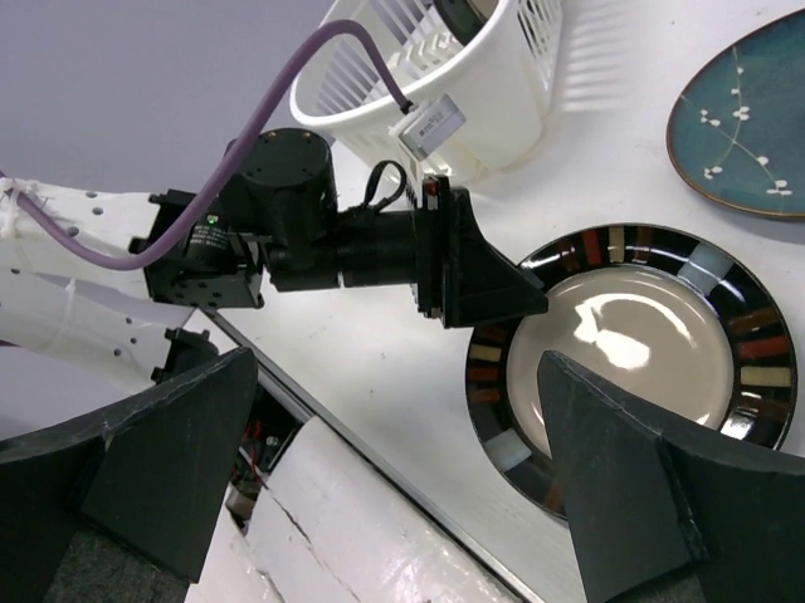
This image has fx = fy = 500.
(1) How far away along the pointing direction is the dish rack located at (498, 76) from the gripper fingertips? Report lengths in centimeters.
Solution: 37.0
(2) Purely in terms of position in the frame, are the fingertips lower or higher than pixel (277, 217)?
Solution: lower
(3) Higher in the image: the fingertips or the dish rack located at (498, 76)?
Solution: the dish rack located at (498, 76)
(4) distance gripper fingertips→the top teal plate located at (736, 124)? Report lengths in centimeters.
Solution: 40.8
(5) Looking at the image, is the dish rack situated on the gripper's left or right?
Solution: right
